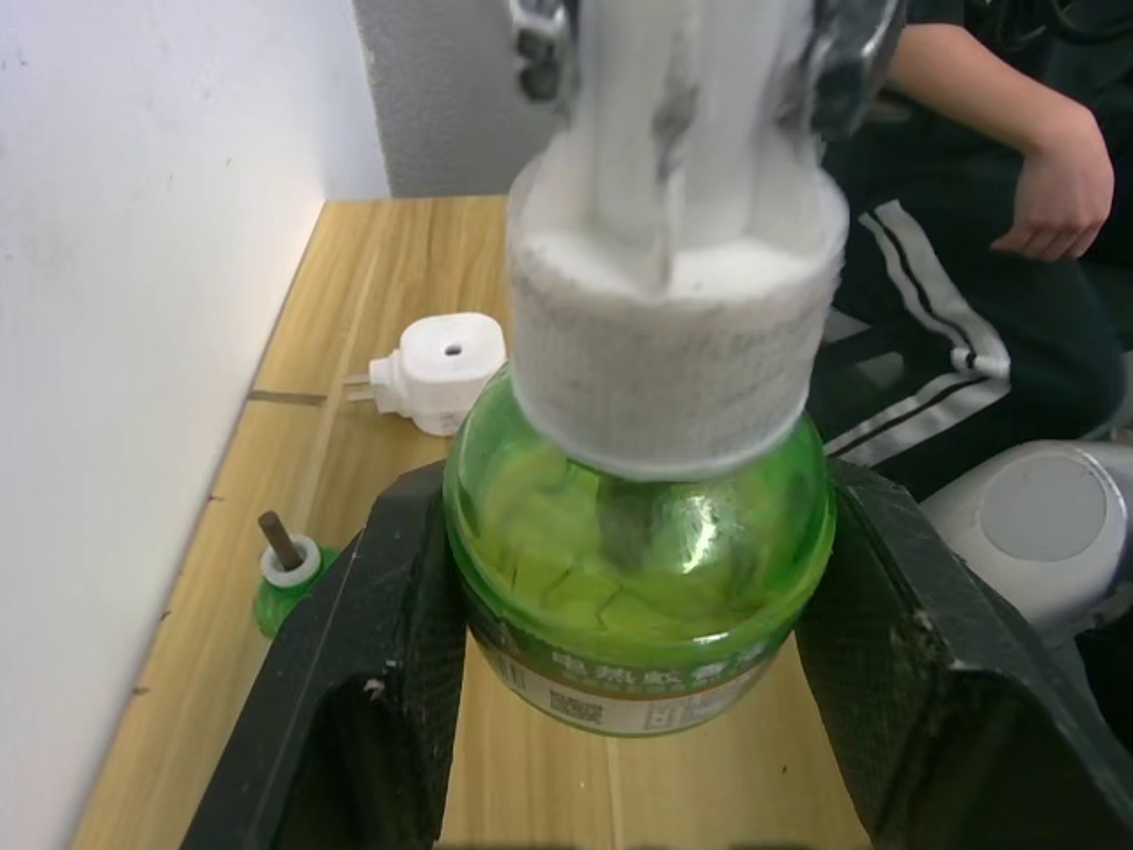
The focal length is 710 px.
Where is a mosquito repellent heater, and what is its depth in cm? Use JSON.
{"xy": [432, 367], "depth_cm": 35.9}
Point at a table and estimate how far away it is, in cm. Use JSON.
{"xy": [337, 479], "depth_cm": 36.0}
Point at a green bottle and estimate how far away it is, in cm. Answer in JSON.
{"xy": [636, 585], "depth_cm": 6.3}
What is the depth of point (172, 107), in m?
0.346
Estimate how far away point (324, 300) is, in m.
0.470
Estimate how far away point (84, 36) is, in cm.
28.6
